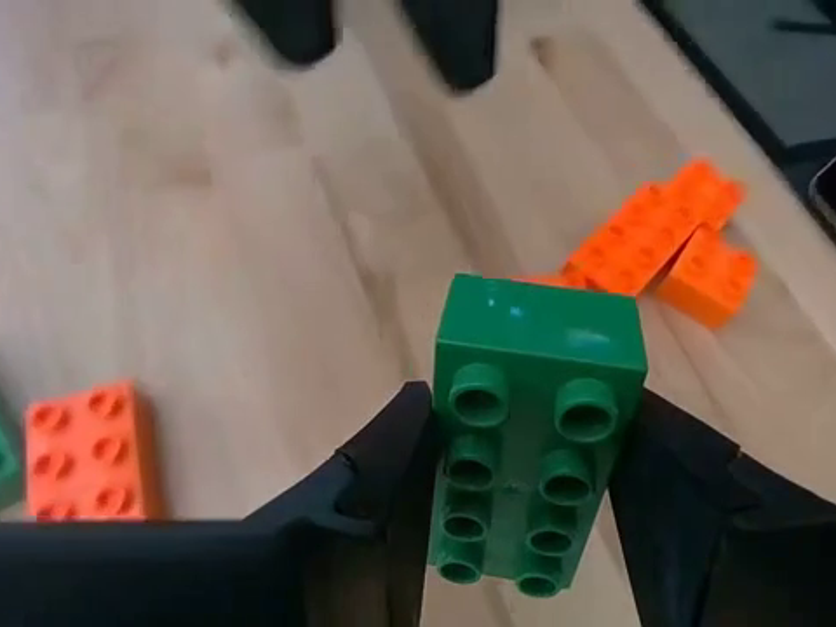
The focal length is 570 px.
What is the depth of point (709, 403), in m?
0.232
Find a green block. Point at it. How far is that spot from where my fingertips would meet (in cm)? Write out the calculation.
Where the fingertips would meet: at (511, 417), depth ≈ 11.0 cm
Green block: at (542, 364), depth ≈ 8.4 cm
Ahead = object depth − fingertip depth = 8.4 − 11.0 = -2.6 cm
Right of the fingertips ≈ 0.2 cm
Down from the fingertips ≈ -1.2 cm
Total distance = √(ahead² + right² + down²) = √((-2.6)² + 0.2² + (-1.2)²) = 2.9 cm
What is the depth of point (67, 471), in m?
0.171
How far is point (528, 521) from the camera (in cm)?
10.2
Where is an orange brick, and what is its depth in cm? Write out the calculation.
Pixel: (707, 281)
Edge pixels: (677, 258), (744, 302)
Span in the image = √((744 − 677)² + (302 − 258)²) = 80 px
Physical span ≈ 3.3 cm
Distance = focal length × physical span ÷ span in the image = 570 × 3.3 ÷ 80 = 23.5 cm
